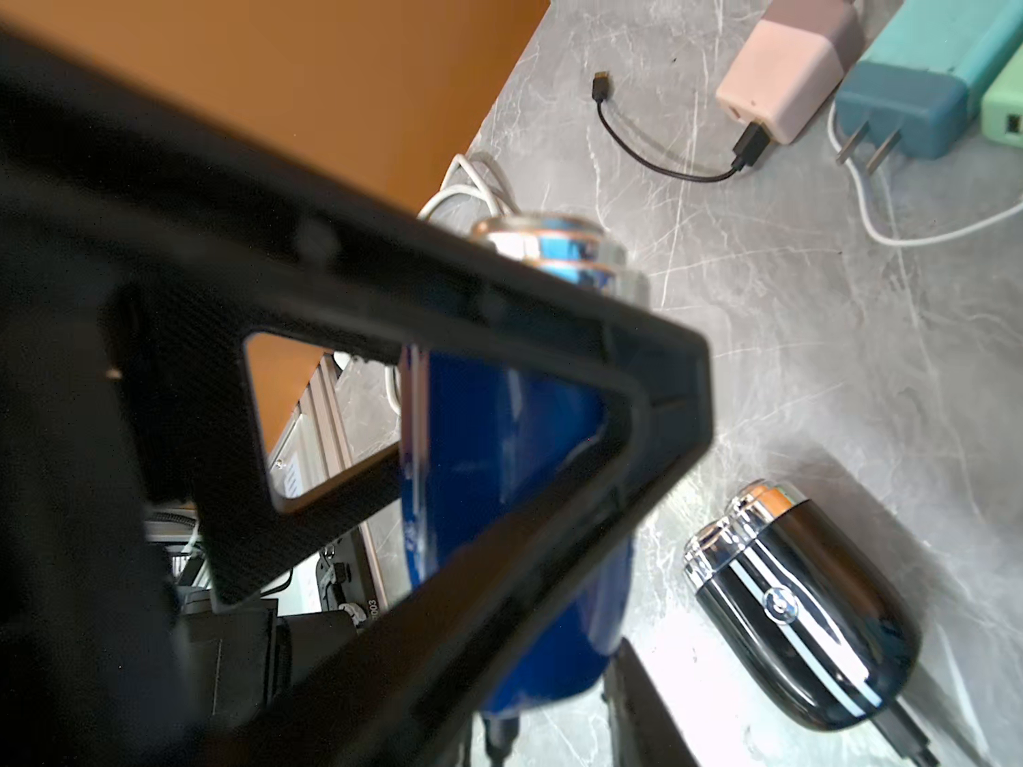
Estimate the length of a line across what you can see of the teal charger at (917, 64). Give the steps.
Actual span: about 4.4 cm
Edges: (879, 35), (978, 110)
Apparent span = sqrt((978 - 879)^2 + (110 - 35)^2) = 124 px
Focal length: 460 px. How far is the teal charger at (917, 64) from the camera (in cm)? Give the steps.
Depth = focal length * actual span / apparent span = 460 * 4.4 / 124 = 16.3 cm
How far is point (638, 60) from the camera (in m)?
0.295
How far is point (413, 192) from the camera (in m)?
0.465
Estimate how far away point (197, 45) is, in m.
0.340
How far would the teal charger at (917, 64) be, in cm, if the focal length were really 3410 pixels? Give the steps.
Depth = focal length * actual span / apparent span = 3410 * 4.4 / 124 = 121.0 cm
